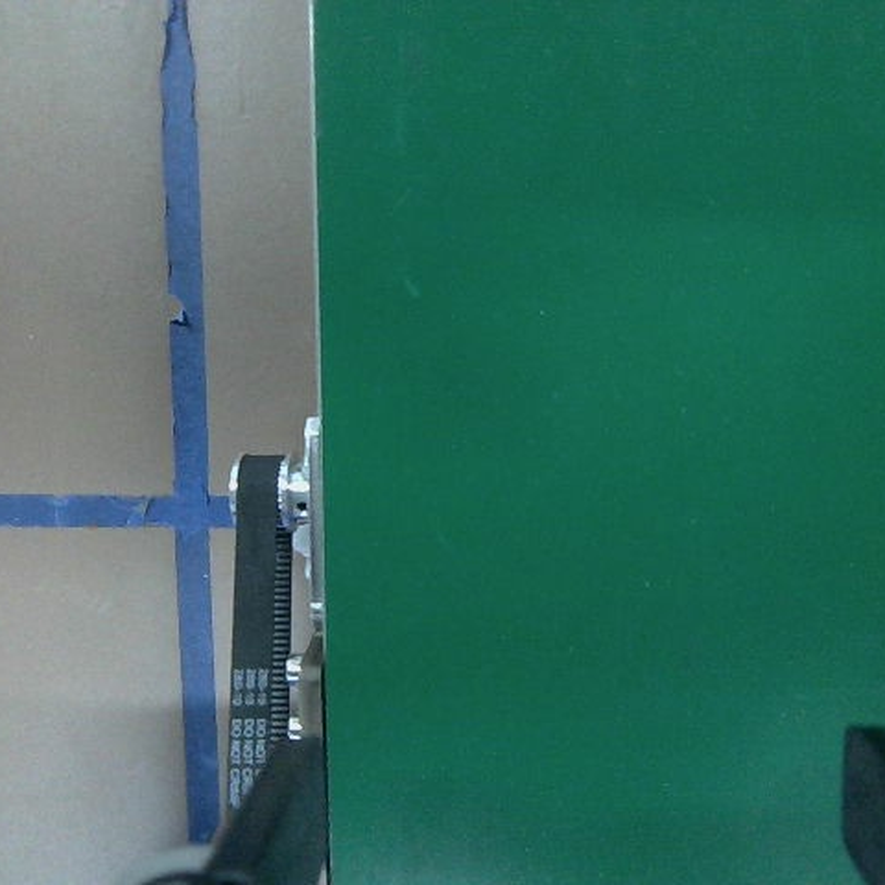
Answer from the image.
**Question:** How far forward, along the gripper's axis, is the belt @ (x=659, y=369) from the tips of the jaws in millimetres?
**Answer:** Roughly 37mm

**Question:** Determine the vertical component, in the gripper camera image, of the belt's offset from the gripper's pointing line. (Unit: millimetres)
**Answer:** 70mm up

